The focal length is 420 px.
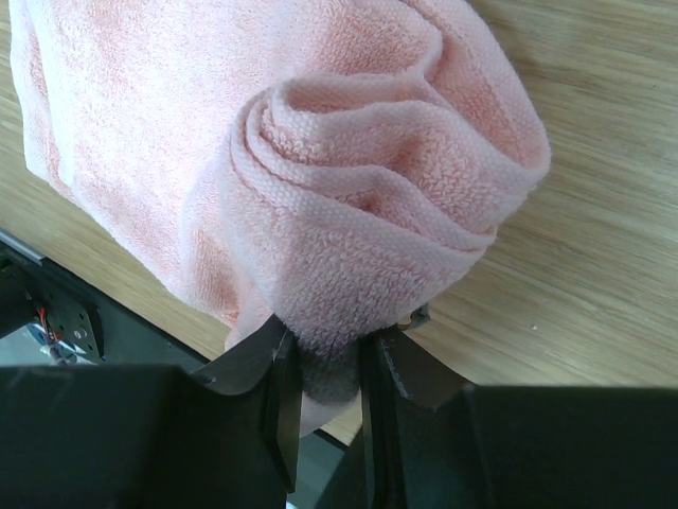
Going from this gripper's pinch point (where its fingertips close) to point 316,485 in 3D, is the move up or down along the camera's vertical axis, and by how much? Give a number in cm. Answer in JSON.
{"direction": "down", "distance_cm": 15.2}

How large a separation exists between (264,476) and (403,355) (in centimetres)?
3.7

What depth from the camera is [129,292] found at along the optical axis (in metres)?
0.311

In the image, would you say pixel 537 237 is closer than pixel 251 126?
No

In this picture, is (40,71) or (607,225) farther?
(40,71)

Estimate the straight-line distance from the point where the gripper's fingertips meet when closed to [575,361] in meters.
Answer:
0.097

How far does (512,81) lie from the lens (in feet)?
0.387

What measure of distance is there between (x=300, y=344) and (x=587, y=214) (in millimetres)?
100

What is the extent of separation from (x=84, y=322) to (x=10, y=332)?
73 mm

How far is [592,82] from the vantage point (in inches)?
4.57

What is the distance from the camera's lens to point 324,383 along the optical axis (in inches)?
5.02

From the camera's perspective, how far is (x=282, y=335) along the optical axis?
104mm

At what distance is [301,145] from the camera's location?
0.346ft

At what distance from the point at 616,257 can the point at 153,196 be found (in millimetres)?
207

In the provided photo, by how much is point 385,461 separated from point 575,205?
0.336 feet

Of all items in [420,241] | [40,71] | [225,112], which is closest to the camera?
[420,241]

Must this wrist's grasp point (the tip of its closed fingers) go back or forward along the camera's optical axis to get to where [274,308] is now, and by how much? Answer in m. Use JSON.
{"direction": "back", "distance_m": 0.031}

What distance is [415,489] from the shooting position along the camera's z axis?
0.064 meters

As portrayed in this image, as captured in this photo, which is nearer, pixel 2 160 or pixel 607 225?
pixel 607 225

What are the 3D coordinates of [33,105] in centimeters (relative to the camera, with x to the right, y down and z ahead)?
(-17.6, -8.5, 23.5)

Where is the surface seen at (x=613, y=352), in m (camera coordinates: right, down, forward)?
(0.100, 0.036, 0.150)

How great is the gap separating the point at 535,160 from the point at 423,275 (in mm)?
48

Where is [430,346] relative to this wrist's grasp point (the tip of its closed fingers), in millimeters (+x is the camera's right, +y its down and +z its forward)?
(44, 25, 42)

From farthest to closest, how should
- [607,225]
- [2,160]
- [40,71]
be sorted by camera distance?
[2,160], [40,71], [607,225]

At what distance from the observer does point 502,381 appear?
0.112 ft

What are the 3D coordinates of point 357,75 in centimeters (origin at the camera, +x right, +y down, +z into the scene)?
(0.5, -4.9, 11.5)

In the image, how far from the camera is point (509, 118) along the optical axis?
11.9 centimetres
